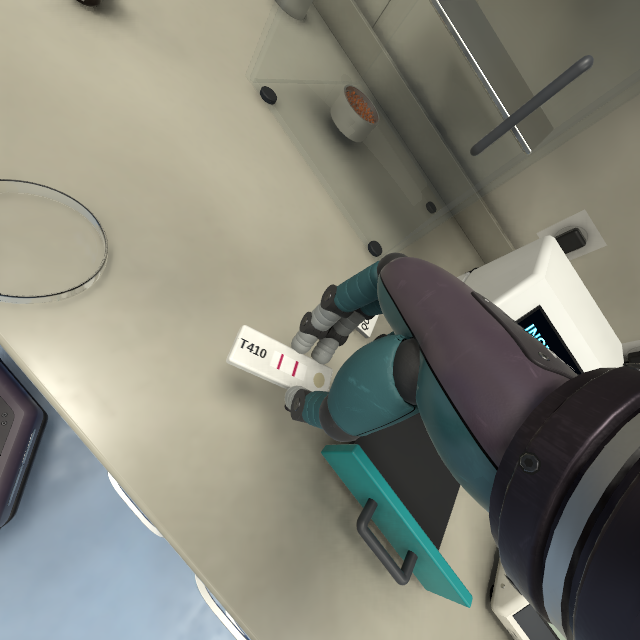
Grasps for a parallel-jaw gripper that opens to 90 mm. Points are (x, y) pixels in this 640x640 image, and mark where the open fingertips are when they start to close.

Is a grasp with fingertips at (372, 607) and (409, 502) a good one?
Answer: Yes

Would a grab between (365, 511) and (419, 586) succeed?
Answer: No

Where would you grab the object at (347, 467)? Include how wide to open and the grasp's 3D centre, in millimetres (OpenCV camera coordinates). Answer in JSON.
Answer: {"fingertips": [[357, 580], [399, 495]], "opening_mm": 78, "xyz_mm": [52, 184, 260]}

